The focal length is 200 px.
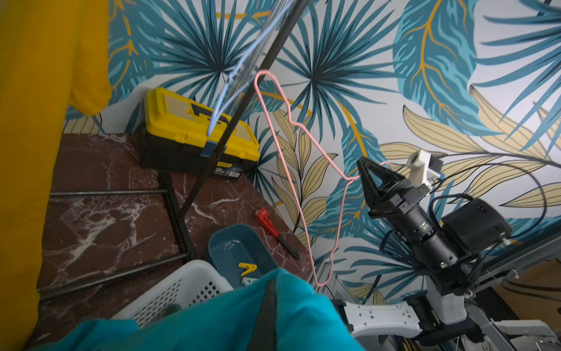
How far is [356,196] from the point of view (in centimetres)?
70.7

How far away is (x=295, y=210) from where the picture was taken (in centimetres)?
83.1

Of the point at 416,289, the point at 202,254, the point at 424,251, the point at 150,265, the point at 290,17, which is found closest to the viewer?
the point at 290,17

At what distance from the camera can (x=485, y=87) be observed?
1.675 feet

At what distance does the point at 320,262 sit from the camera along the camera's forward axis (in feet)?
2.62

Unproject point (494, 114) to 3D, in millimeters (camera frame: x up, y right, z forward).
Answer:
(147, 562, 512)

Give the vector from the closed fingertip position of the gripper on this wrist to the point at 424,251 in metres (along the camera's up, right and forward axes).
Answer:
(-0.064, 0.231, 0.220)

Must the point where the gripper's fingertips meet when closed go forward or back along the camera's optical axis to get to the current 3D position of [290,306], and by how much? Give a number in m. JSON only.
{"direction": "back", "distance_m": 0.020}

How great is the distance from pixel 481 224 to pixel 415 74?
0.45m

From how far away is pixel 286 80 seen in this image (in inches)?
29.82

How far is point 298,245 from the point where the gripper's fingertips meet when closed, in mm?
715

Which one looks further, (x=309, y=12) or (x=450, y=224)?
(x=309, y=12)

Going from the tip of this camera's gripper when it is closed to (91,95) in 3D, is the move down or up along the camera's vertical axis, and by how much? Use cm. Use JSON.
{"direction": "up", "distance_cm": 17.2}

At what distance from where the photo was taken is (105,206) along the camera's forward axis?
441 millimetres

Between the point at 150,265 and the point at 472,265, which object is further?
the point at 150,265

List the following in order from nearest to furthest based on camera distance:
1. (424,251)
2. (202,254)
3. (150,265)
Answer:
(424,251)
(150,265)
(202,254)

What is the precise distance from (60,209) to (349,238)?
0.80 metres

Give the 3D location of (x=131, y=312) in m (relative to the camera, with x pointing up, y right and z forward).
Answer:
(-0.179, -0.207, 0.273)

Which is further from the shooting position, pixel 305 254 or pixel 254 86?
pixel 305 254

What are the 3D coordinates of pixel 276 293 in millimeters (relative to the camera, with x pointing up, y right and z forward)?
(-46, -1, 82)

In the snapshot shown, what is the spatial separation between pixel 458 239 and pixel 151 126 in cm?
65.1

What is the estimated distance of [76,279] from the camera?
1.109 feet

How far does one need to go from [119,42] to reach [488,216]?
0.80 meters

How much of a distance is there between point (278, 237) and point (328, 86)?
0.54 m

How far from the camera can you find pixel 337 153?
0.71 m

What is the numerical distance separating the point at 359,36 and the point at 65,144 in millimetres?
858

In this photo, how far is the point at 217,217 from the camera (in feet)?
2.04
